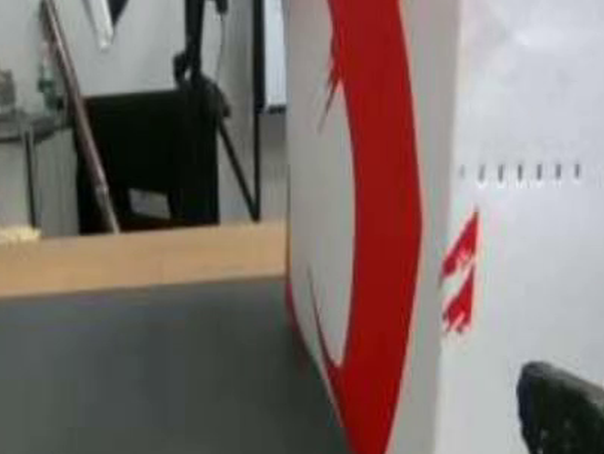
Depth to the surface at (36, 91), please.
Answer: 2600 mm
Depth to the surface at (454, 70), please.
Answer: 193 mm
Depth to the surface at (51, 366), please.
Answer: 422 mm
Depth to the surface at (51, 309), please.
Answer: 534 mm
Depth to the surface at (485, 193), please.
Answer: 197 mm
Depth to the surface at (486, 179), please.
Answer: 197 mm
